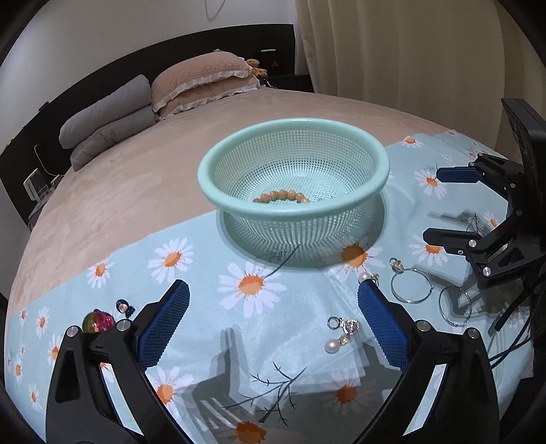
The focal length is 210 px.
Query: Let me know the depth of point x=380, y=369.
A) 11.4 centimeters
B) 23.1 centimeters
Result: A)
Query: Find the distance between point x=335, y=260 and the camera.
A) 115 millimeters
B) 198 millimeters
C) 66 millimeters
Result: B)
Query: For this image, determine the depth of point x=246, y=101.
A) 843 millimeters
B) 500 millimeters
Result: A)
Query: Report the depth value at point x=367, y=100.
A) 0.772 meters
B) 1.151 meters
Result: B)
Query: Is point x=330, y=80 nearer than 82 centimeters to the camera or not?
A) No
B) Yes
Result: A)
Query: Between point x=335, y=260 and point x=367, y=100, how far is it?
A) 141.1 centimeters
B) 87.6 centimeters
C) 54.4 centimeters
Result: A)
